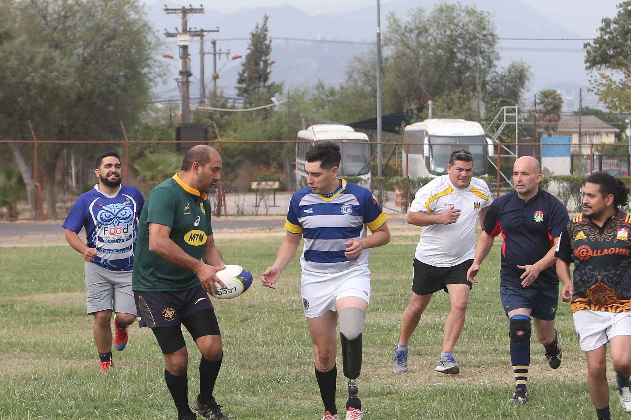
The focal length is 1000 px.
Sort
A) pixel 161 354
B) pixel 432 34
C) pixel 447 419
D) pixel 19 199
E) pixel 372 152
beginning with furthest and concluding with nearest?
1. pixel 432 34
2. pixel 372 152
3. pixel 19 199
4. pixel 161 354
5. pixel 447 419

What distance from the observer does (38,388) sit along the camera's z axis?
8.16 metres

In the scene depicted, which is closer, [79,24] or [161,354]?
[161,354]

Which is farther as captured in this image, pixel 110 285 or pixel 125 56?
pixel 125 56

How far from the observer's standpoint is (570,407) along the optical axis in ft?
23.6

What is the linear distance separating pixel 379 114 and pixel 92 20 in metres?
12.3

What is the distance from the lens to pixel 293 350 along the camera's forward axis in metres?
10.0

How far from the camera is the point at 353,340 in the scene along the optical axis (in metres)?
6.58

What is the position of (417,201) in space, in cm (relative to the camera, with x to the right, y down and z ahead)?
(94, -8, 913)

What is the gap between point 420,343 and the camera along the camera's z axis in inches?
407

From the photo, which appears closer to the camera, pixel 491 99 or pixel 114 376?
pixel 114 376

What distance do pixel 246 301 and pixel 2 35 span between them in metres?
27.2

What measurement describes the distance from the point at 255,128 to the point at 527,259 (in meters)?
63.5

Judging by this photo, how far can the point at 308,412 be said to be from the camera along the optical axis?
23.9 ft

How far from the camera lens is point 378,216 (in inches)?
269

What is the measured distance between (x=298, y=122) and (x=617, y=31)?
24.9 meters

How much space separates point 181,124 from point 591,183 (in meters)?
30.6

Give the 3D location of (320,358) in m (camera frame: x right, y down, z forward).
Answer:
(0.03, 0.99, 6.61)

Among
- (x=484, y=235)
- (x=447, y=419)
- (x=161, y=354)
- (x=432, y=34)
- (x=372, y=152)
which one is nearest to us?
(x=447, y=419)

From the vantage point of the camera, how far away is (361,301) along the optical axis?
658 centimetres

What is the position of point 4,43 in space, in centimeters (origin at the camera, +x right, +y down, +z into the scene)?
(-1164, -625, 3768)

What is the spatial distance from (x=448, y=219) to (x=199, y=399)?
2.99 meters

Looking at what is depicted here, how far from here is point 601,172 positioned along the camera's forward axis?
267 inches
